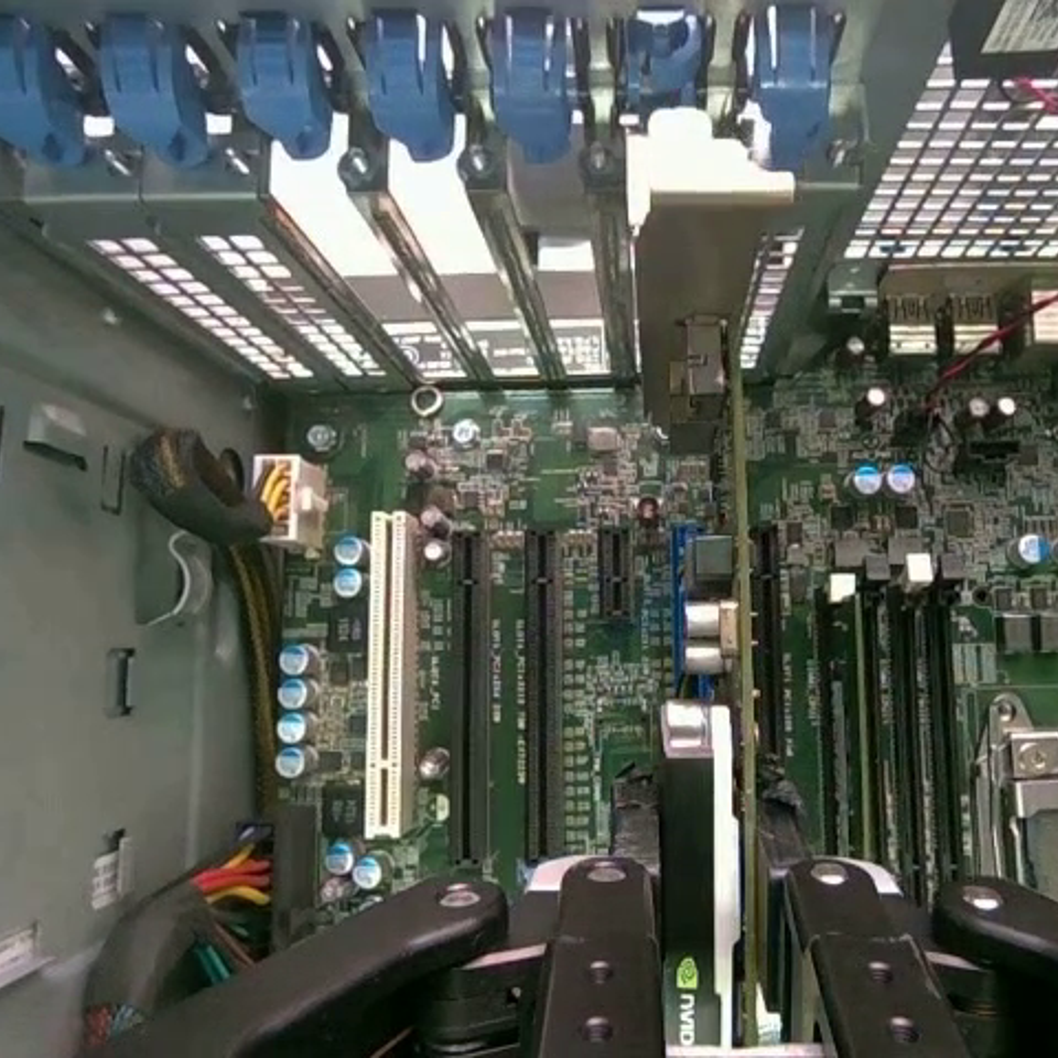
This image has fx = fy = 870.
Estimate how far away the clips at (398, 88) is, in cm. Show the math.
Physical size ~ 1.5 cm
Edge pixels: (369, 93), (450, 81)
Size in the image = sqrt((450 - 369)**2 + (93 - 81)**2) = 82 px
Distance = focal length * physical size / size in the image = 870 * 1.5 / 82 = 15.9 cm
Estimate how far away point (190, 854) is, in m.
0.236
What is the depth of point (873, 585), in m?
0.263
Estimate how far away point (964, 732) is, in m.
0.273
